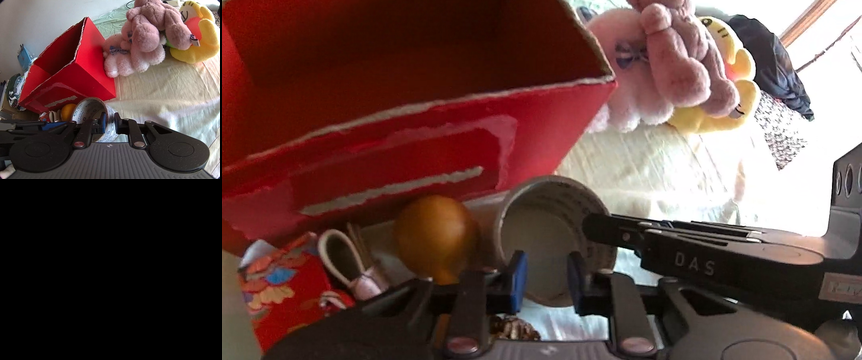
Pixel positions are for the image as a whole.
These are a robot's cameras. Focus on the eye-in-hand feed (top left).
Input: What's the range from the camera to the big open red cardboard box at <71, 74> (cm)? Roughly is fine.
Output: It's about 15 centimeters away.
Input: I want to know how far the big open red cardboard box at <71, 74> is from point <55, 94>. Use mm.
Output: Best guess: 81 millimeters.
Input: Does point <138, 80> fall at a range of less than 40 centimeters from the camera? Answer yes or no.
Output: Yes.
